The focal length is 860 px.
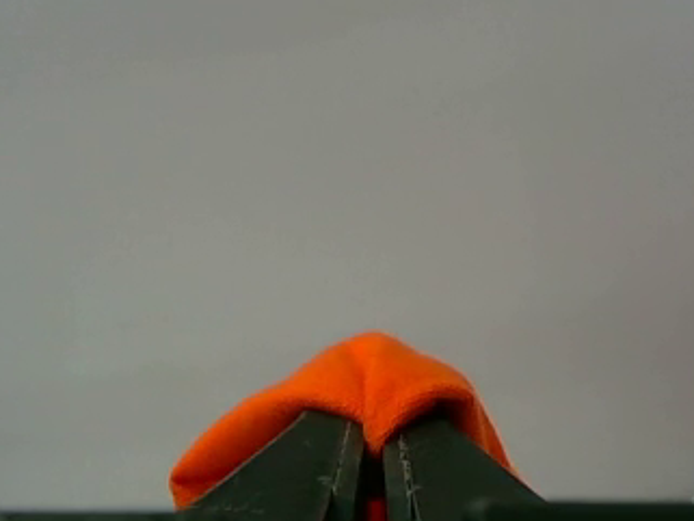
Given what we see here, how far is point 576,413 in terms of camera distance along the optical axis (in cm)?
73.2

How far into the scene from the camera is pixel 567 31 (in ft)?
1.859

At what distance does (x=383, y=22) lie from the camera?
0.575 metres

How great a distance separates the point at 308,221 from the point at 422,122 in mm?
119

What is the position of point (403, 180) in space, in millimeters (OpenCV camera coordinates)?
(42, -60, 634)

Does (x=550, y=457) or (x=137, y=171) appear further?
(x=550, y=457)

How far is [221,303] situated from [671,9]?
1.327 feet

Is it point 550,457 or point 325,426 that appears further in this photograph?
point 550,457

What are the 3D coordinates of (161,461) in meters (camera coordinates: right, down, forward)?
(-0.173, 0.188, 0.802)

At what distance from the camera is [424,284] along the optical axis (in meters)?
0.679

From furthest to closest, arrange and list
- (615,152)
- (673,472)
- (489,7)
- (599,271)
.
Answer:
1. (673,472)
2. (599,271)
3. (615,152)
4. (489,7)

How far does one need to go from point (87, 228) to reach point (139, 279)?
0.193ft

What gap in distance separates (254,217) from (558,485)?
1.232 feet

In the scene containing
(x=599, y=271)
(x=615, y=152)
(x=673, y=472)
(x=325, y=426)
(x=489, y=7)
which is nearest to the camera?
(x=325, y=426)

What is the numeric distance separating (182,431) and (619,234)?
421 mm

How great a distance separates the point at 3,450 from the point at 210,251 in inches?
12.41

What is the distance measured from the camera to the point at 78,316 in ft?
2.376

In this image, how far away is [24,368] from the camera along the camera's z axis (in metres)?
0.758

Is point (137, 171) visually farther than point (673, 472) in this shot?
No

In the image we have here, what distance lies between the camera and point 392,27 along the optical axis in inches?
22.67

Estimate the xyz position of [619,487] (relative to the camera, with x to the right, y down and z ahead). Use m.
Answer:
(0.249, 0.207, 0.770)

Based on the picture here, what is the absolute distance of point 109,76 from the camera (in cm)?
61.1

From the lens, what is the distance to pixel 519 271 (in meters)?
0.666
